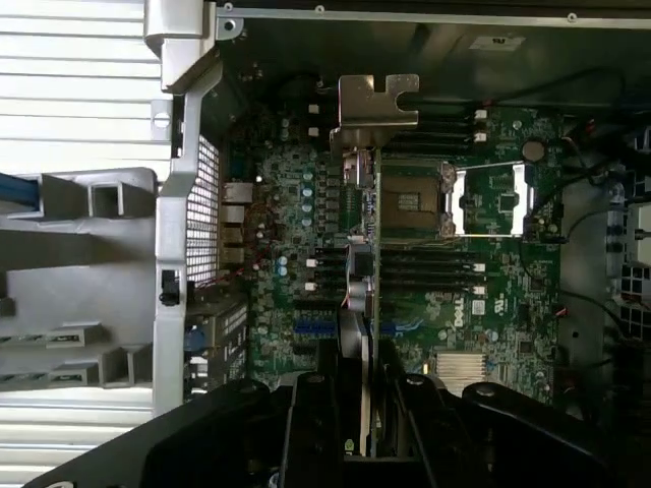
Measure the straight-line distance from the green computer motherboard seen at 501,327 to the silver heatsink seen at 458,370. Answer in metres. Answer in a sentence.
Between the green computer motherboard seen at 501,327 and the silver heatsink seen at 458,370, the distance is 0.056 metres.
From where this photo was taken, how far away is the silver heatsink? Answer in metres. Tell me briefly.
The depth of the silver heatsink is 0.359 metres.
